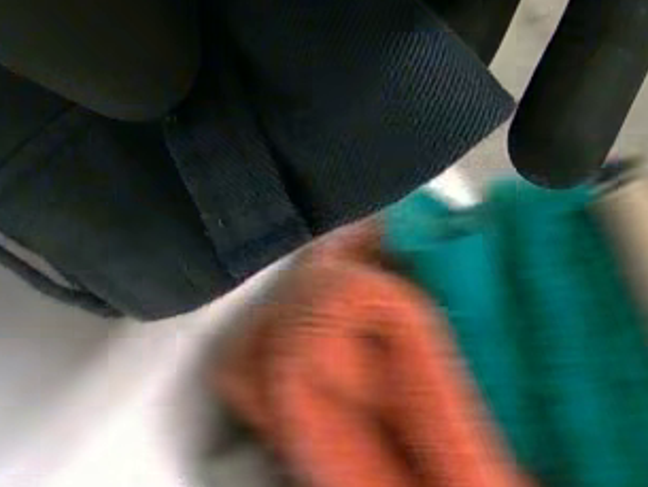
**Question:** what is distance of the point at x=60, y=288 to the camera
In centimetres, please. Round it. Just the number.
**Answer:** 26

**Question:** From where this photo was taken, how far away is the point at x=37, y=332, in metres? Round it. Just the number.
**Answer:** 0.24

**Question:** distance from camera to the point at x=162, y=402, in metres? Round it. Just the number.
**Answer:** 0.27

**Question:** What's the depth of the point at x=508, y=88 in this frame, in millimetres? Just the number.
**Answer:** 621

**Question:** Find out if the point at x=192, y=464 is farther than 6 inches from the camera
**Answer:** Yes.

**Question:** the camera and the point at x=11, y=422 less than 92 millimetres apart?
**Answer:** No.

